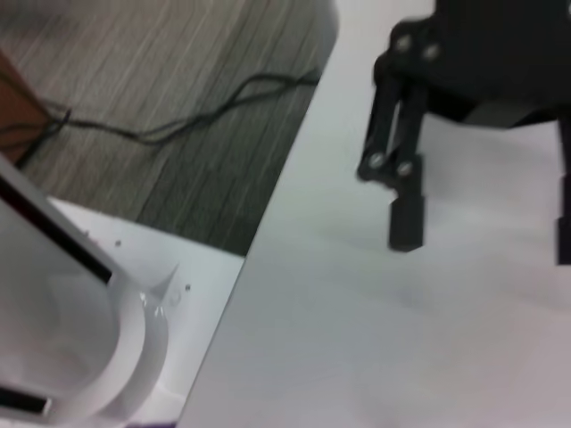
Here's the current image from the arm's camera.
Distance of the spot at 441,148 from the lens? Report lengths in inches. about 10.8 in
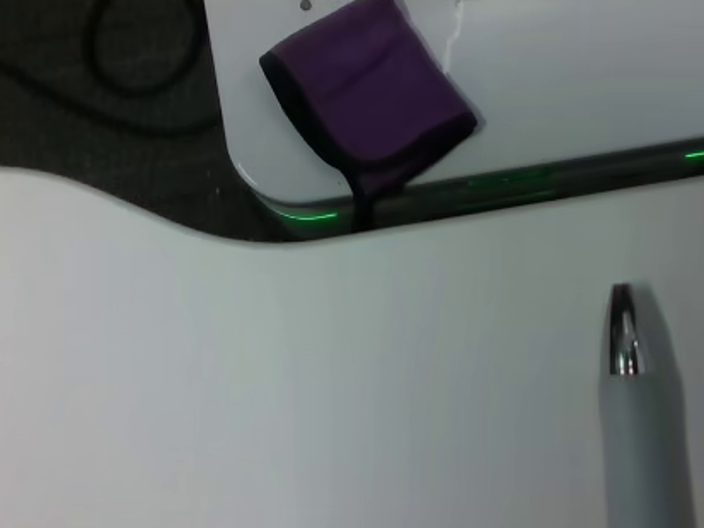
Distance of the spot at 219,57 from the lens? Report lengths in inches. about 27.8 in
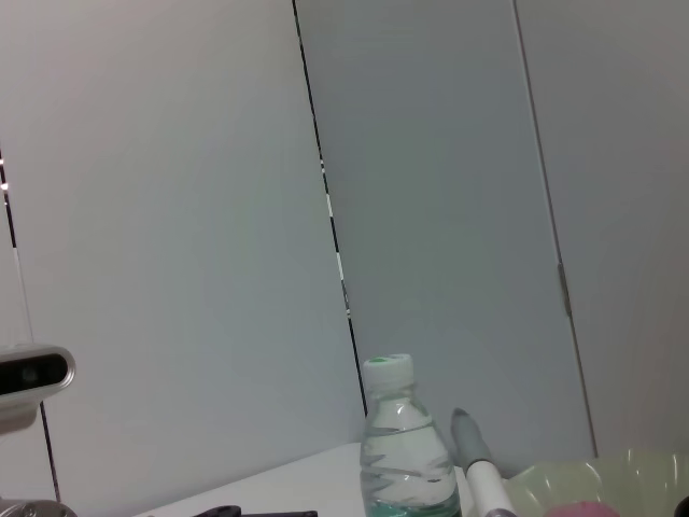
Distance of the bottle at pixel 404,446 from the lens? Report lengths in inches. about 15.3 in
